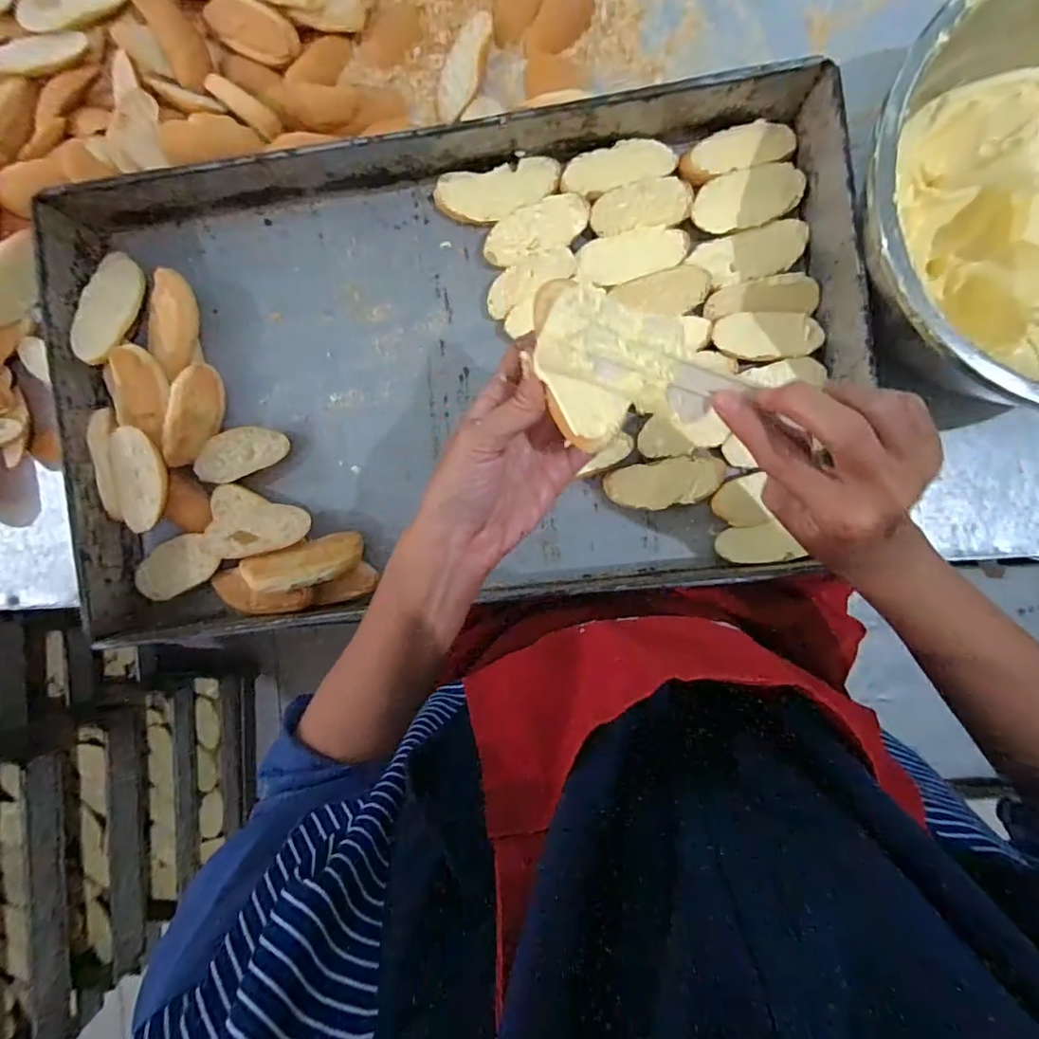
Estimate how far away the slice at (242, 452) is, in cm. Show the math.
Endpoints: (194, 473), (286, 435)
Physical size ≈ 8.6 cm
Apparent size = √((286 − 194)² + (473 − 435)²) = 100 px
Focal length ≈ 540 px
Depth = focal length × physical size ÷ apparent size = 540 × 8.6 ÷ 100 = 46.4 cm
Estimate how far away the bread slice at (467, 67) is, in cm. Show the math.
Endpoints: (480, 10), (446, 124)
Physical size ≈ 10.0 cm
Apparent size = √((480 − 446)² + (124 − 10)²) = 119 px
Depth = focal length × physical size ÷ apparent size = 540 × 10.0 ÷ 119 = 45.4 cm
